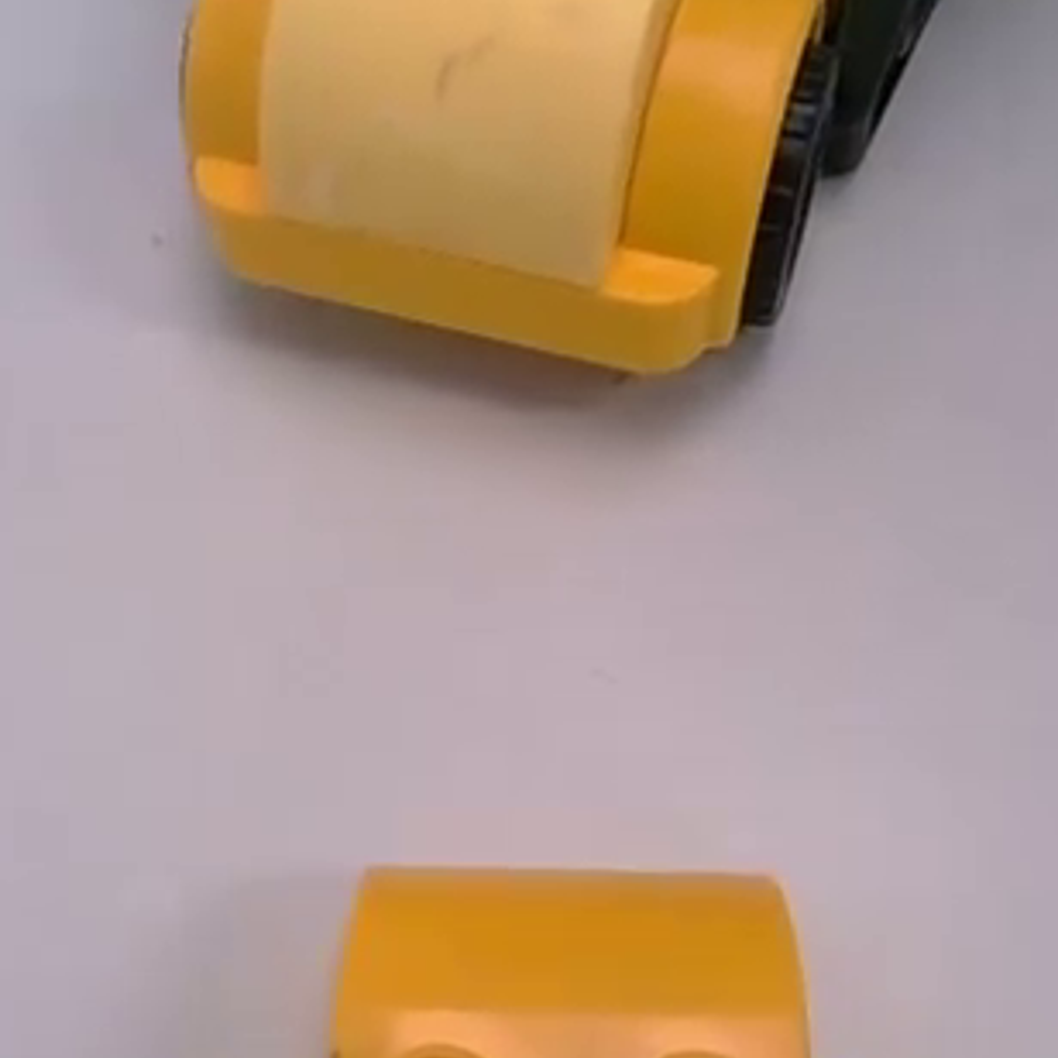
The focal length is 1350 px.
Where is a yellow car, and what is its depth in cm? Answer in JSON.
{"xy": [534, 111], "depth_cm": 11.1}
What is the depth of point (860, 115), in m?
0.140
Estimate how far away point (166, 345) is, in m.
0.143
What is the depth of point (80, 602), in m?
0.128
